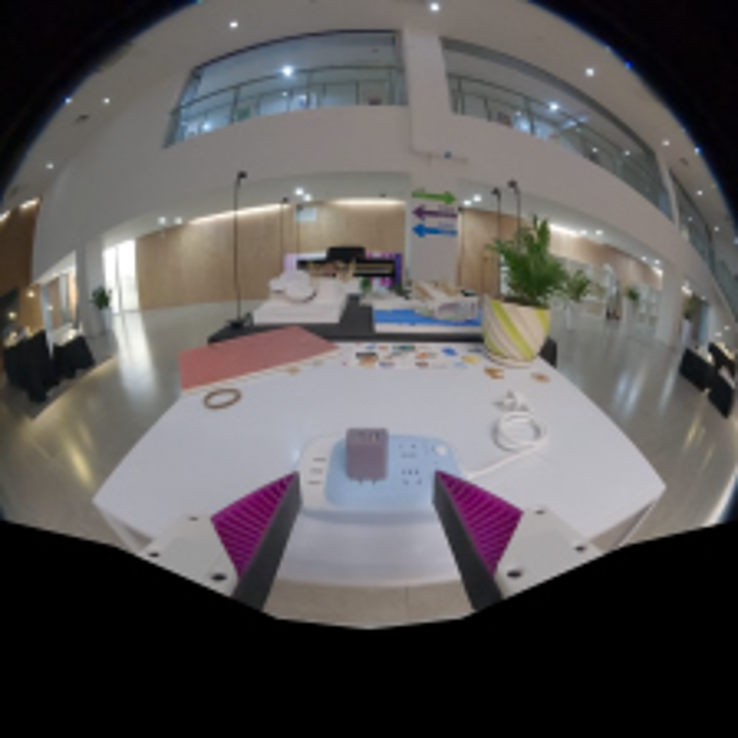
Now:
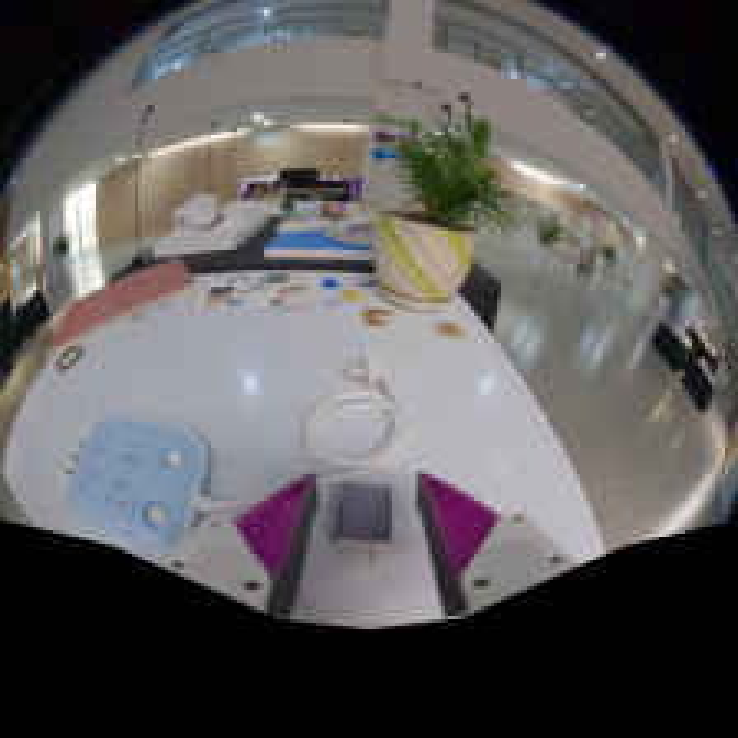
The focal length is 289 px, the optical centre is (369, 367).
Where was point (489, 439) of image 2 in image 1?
[585, 432]
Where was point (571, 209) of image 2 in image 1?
[593, 257]
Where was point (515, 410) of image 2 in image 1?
[593, 417]
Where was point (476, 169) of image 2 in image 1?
[549, 263]
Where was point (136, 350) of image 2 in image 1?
[319, 395]
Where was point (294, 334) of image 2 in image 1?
[450, 385]
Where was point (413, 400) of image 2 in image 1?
[541, 417]
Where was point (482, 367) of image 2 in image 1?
[568, 397]
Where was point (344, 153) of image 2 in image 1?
[382, 229]
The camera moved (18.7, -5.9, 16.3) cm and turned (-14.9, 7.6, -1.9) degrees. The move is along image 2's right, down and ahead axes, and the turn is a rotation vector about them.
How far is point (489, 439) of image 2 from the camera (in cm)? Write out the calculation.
Same point in image 1: (585, 432)
Lens distortion: too large to triangulate
Depth by eye ≈ 27.0 cm
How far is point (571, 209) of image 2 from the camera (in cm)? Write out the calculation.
Same point in image 1: (593, 257)
Lens distortion: too large to triangulate
Depth by eye ≈ 432.1 cm
